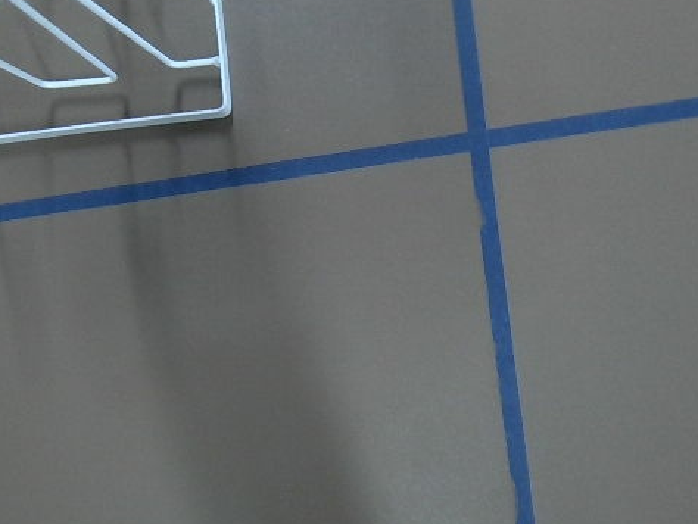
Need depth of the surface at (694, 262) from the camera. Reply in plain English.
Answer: 36.3 cm or so.
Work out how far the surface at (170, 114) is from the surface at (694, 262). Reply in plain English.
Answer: About 28.8 cm apart.
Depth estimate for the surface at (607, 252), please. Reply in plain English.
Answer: The camera is 36.5 cm from the surface at (607, 252).
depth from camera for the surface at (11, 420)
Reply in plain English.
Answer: It's about 37.9 cm away.
